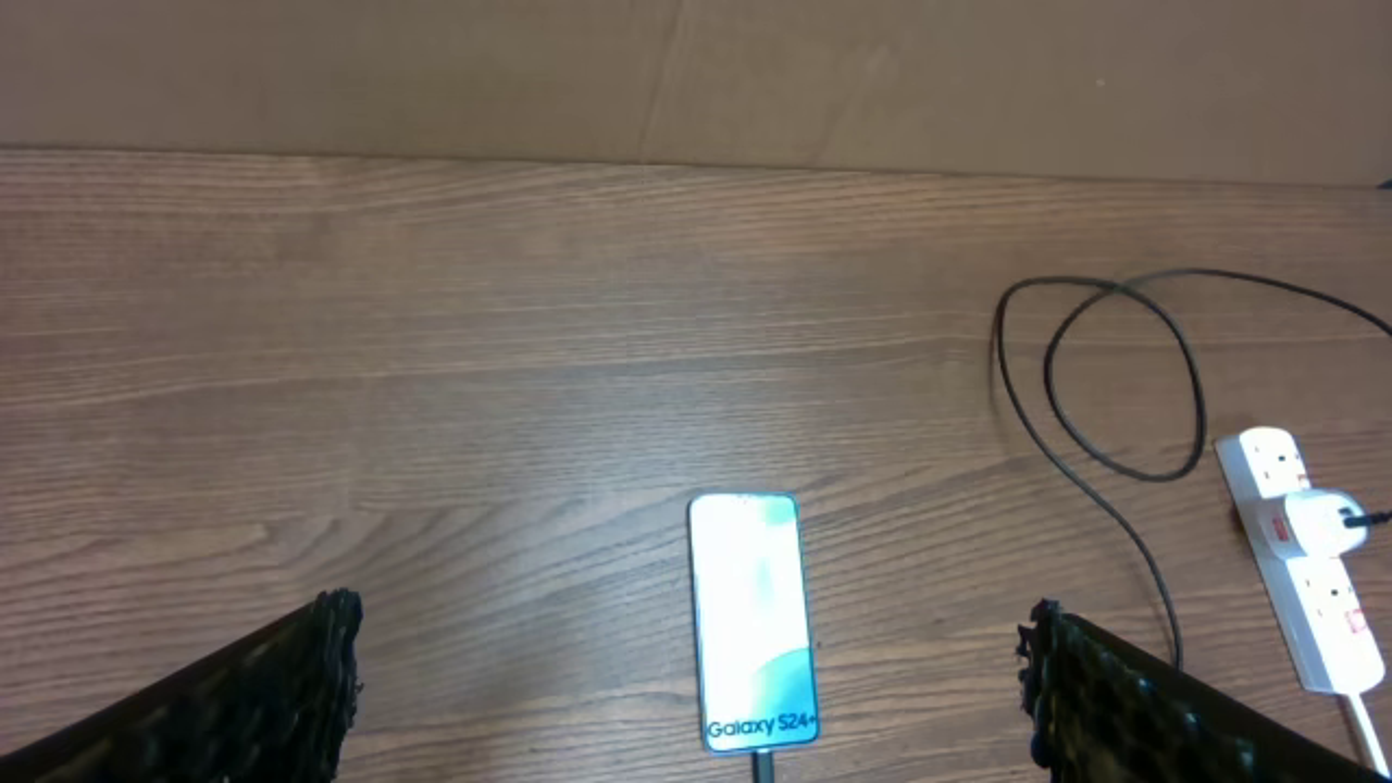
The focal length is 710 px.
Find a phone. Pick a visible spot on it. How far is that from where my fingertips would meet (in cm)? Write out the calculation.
Where the fingertips would meet: pixel (690, 642), depth: about 9.5 cm
Phone: pixel (747, 547), depth: about 47.1 cm
Ahead = object depth - fingertip depth = 47.1 - 9.5 = 37.6 cm
Right of the fingertips: about 3.4 cm
Down from the fingertips: about 6.9 cm
Total distance = sqrt(ahead^2 + right^2 + down^2) = sqrt(37.6^2 + 3.4^2 + 6.9^2) = 38.4 cm
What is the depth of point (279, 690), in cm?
8.0
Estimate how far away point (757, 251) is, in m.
0.552
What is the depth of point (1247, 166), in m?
0.684
